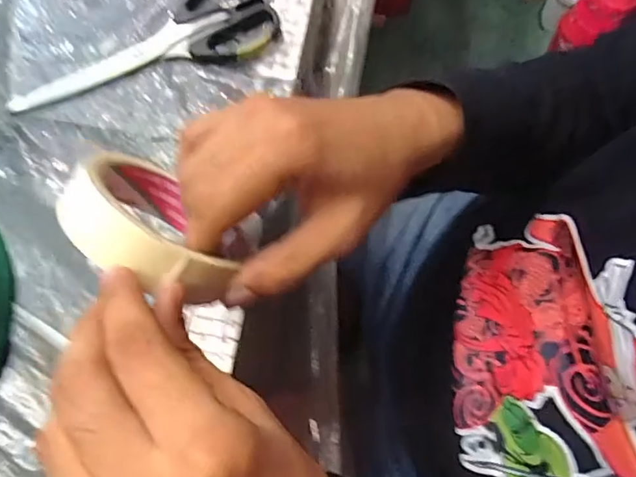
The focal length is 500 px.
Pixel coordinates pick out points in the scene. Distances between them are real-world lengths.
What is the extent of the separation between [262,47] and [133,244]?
0.225m

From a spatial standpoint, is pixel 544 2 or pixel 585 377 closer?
pixel 585 377

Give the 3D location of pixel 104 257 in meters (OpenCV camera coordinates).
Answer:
(-0.088, 0.008, 0.207)

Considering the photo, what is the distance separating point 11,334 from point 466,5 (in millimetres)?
1774

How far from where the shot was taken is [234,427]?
0.511 ft

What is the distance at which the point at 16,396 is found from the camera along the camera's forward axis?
11.64 inches

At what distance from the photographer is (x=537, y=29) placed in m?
1.508

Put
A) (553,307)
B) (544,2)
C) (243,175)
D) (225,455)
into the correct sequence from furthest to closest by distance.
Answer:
(544,2) → (553,307) → (243,175) → (225,455)

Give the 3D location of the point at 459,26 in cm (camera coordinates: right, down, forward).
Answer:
(48.9, -73.1, 172.9)

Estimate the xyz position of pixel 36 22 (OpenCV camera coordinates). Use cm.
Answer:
(-22.0, -16.9, 38.5)

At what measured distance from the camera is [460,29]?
1734mm

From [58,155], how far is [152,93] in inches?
3.09

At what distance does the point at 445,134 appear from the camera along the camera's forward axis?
27.1 centimetres

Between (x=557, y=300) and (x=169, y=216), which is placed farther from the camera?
(x=557, y=300)

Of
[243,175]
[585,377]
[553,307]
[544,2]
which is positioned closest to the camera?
[243,175]

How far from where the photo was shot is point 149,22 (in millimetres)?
382

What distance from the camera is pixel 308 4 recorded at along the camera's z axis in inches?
15.44

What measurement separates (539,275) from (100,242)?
295 millimetres

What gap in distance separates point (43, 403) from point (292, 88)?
0.264m

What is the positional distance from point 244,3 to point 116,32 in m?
0.100

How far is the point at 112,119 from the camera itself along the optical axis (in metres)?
0.357

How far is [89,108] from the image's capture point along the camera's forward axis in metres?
0.360
